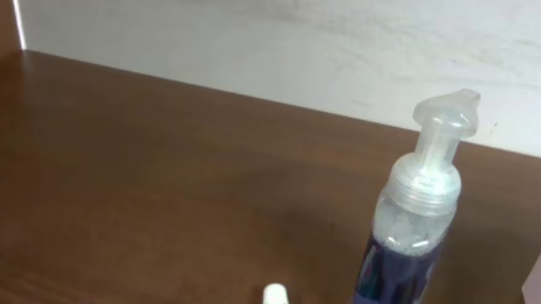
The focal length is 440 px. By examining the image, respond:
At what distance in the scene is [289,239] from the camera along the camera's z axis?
0.388 meters

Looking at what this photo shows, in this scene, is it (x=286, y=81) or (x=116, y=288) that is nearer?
(x=116, y=288)

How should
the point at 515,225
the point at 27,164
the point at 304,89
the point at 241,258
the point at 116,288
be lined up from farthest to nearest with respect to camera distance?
the point at 304,89
the point at 27,164
the point at 515,225
the point at 241,258
the point at 116,288

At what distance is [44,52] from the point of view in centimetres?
72.0

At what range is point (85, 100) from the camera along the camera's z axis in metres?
0.596

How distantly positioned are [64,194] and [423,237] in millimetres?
326

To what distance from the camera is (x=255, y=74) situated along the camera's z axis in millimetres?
641

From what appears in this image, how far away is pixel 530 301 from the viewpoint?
32.6 cm

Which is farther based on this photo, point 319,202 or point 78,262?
point 319,202

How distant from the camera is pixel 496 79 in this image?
0.550m

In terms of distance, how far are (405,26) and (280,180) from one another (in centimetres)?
26.4

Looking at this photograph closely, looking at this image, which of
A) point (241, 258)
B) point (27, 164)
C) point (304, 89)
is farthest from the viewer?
point (304, 89)

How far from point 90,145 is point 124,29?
23.5 centimetres

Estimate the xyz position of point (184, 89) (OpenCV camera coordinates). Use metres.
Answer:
(-0.120, -0.089, 0.656)

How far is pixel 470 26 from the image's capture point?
1.746 feet

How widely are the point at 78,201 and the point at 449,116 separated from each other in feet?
1.080

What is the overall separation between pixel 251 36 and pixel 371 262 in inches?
16.98

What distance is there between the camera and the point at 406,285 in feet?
0.821

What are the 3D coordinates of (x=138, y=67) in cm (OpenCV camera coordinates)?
(-19.2, -12.4, 68.7)

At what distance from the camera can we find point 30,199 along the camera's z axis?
0.409 meters

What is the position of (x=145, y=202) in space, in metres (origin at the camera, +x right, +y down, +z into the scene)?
(-0.113, 0.047, 0.419)

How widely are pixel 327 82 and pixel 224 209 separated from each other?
0.276 meters

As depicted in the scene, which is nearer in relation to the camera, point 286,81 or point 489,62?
point 489,62
